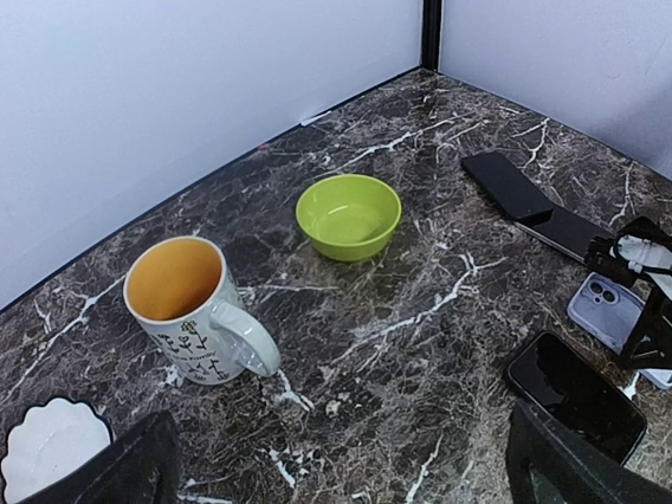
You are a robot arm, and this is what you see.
In comparison with the small white dish at (62,433), is the green bowl at (348,213) positioned left or right in the photo? Format: JSON
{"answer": "right"}
On which side of the gripper does the phone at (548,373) appear in the picture, right or left? Format: JSON
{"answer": "right"}
Would carrying the green bowl at (348,213) to the phone move it farther from the camera or closer to the camera? Format: JSON
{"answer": "closer"}
Against the green bowl at (348,213), is the phone down or up in the picture? Format: JSON
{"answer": "down"}
Compared to the green bowl at (348,213), which way vertically is the small white dish at (62,433) in the image, down or up? Format: JSON
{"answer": "down"}
Would carrying the small white dish at (62,433) to the green bowl at (348,213) move it farther from the camera or closer to the camera? Format: JSON
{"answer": "farther"}
